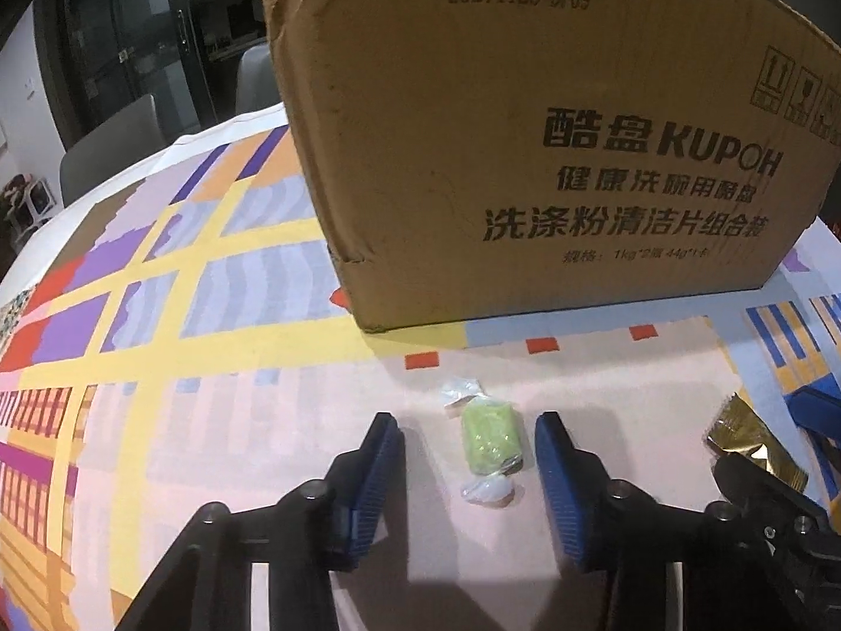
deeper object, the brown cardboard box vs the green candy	The green candy
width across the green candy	0.018 m
